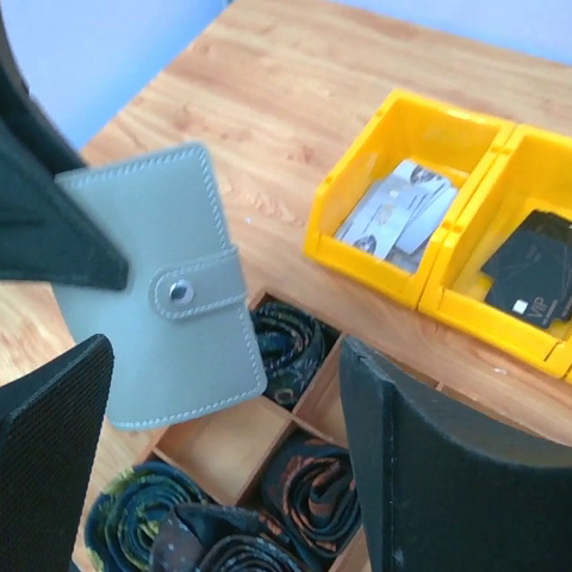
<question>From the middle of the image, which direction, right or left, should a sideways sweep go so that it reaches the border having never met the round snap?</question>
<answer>right</answer>
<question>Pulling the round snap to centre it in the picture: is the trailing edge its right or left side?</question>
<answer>left</answer>
